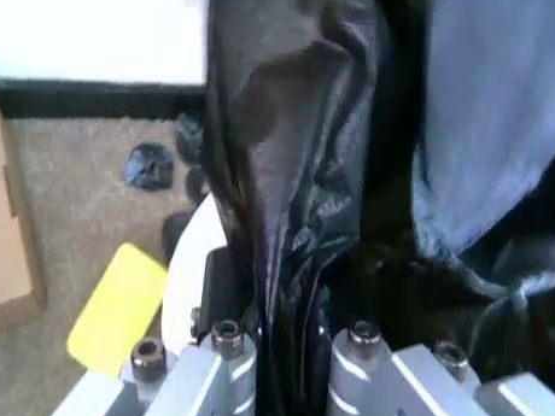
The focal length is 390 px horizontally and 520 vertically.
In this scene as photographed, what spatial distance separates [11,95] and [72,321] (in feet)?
0.704

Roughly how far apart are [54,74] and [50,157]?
78 millimetres

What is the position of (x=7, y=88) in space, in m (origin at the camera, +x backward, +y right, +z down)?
(-0.428, -0.313, -0.105)

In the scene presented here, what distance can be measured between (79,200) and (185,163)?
5.47 inches

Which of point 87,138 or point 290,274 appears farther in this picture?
point 87,138

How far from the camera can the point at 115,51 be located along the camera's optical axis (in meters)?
0.430

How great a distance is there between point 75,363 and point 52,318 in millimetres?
46

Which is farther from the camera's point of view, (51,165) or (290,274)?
(51,165)

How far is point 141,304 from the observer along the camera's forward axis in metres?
0.417

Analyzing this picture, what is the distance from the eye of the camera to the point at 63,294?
0.416 m

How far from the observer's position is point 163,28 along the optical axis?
0.422 m

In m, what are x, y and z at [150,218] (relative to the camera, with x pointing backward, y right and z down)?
(-0.479, -0.161, 0.010)

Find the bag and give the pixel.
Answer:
(288, 203)

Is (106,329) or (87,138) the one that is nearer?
(106,329)

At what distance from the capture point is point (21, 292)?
35.6 centimetres

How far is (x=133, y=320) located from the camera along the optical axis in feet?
1.343

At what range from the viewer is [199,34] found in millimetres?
439

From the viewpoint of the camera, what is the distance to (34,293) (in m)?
0.368
